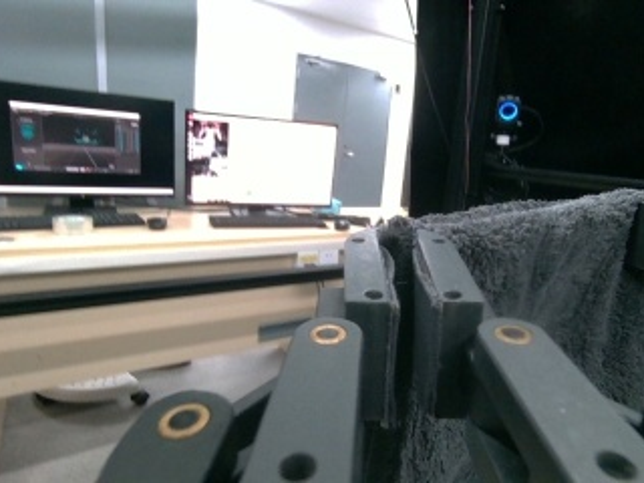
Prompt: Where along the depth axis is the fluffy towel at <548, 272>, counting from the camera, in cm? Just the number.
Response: 15.9

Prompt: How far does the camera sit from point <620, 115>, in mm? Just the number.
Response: 1121

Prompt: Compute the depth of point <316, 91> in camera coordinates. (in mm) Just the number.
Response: 5115

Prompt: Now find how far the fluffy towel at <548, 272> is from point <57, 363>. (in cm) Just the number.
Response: 144.1

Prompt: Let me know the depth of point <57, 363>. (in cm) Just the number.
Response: 128.4

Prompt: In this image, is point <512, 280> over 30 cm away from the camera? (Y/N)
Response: N

